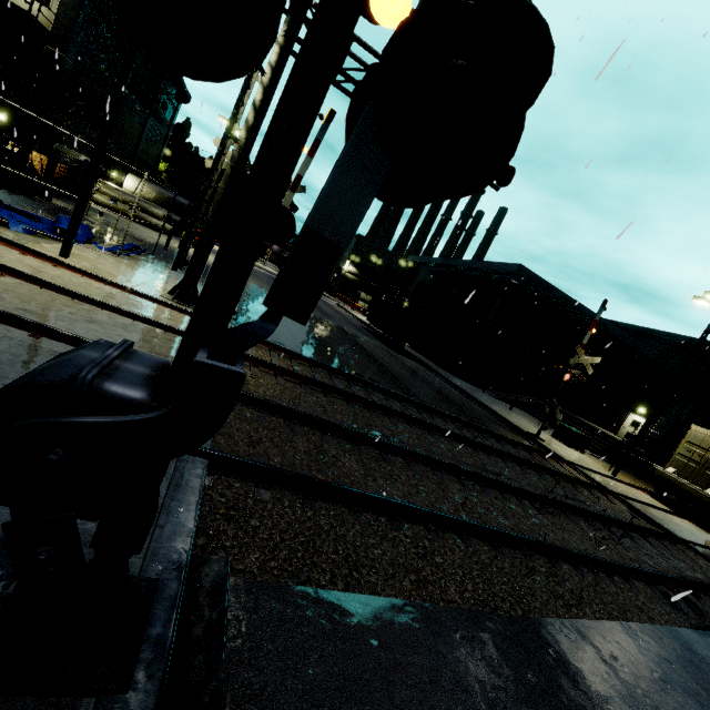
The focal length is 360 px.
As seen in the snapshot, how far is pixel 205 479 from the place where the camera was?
395cm

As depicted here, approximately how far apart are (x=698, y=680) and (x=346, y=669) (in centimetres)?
581

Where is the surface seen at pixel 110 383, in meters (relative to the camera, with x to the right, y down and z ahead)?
(-1.07, 0.12, 1.55)

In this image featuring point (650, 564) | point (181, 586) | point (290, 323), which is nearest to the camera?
point (181, 586)

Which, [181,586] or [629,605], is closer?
[181,586]

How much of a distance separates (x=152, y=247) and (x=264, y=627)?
20498mm

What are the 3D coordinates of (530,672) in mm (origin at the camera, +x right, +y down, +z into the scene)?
(1869, 3378, 3773)

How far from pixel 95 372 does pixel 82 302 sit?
710cm

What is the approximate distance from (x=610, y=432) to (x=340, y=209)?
1546 inches

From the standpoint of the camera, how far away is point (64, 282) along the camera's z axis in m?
7.65

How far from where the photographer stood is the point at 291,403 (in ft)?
25.8

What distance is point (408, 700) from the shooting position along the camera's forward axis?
2900 millimetres

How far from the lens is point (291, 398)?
26.3ft

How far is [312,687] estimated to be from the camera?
8.73 ft

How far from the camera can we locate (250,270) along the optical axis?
1.76 metres

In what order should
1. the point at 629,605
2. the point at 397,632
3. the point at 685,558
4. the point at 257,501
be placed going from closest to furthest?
the point at 397,632
the point at 257,501
the point at 629,605
the point at 685,558

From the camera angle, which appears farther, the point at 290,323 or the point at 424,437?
the point at 290,323

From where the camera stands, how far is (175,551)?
2852mm

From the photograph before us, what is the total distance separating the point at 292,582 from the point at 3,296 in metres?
6.35

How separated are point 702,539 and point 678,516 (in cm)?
243

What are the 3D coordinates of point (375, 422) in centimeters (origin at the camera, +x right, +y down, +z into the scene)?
(53, 173, 915)

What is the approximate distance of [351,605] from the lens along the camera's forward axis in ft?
11.6

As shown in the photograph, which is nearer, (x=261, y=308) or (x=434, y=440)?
(x=434, y=440)
